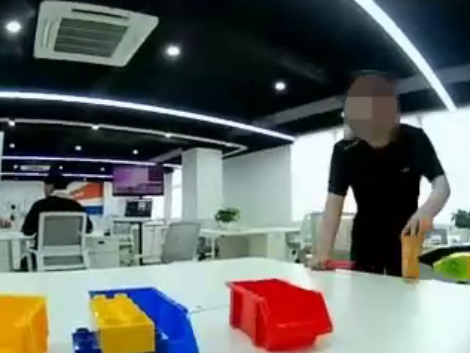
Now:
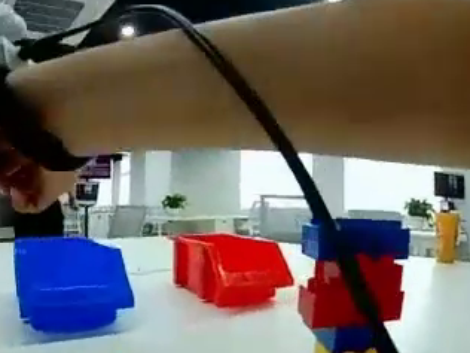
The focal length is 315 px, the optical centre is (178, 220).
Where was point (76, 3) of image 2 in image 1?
[120, 27]
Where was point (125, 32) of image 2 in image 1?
[171, 52]
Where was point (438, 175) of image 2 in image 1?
out of view
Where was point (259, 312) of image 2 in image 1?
out of view
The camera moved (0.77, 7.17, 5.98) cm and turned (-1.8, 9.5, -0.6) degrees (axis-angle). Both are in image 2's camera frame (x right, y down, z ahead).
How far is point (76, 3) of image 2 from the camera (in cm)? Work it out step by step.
Match in image 1: (120, 27)
Lens distortion: too large to triangulate
Depth by eye ≈ 191.6 cm
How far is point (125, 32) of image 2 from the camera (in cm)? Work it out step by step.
Match in image 1: (171, 52)
Lens distortion: too large to triangulate
Depth by eye ≈ 290.5 cm
